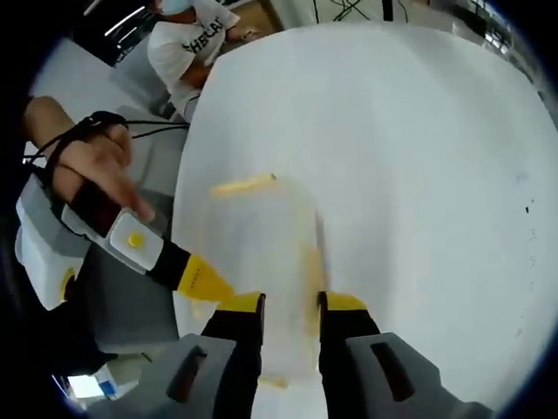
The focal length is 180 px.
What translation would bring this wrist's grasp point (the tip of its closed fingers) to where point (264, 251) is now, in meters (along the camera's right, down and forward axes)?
(-0.036, -0.010, 0.080)

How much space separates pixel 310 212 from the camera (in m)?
0.198

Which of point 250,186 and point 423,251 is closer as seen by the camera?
point 423,251

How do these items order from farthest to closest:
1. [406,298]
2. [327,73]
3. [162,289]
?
1. [162,289]
2. [327,73]
3. [406,298]

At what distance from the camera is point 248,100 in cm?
26.8

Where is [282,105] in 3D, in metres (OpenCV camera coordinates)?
(-0.006, -0.159, 0.241)

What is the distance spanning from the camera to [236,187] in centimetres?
23.6

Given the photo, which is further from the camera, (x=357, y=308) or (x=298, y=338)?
(x=298, y=338)

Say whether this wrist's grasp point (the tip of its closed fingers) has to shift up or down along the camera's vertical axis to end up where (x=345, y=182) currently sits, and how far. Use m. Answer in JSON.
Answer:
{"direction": "up", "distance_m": 0.088}

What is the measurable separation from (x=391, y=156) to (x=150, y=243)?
0.230 m

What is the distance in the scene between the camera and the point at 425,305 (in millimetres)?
136

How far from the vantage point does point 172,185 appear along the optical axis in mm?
310

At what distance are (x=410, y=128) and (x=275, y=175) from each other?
0.599ft

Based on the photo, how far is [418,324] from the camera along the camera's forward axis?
134 mm

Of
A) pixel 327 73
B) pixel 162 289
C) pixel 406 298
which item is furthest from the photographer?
pixel 162 289

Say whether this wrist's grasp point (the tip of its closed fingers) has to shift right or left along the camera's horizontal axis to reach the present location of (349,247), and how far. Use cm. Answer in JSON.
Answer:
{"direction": "right", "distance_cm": 5.3}

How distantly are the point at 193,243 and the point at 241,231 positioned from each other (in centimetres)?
9.0

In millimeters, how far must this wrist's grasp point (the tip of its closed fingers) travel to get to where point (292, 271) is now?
65

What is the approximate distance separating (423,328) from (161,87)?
1.134 meters

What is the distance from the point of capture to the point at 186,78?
48.7 cm

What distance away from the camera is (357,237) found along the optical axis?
0.178 meters

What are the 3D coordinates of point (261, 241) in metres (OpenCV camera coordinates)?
(-0.029, 0.033, 0.211)

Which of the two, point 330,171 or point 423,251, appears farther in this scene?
point 330,171

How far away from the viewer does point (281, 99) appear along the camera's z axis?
24.5 centimetres

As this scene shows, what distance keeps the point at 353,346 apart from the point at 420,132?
0.778ft

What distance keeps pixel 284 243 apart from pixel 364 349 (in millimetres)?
156

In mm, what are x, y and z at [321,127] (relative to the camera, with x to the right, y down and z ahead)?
(45, -108, 213)
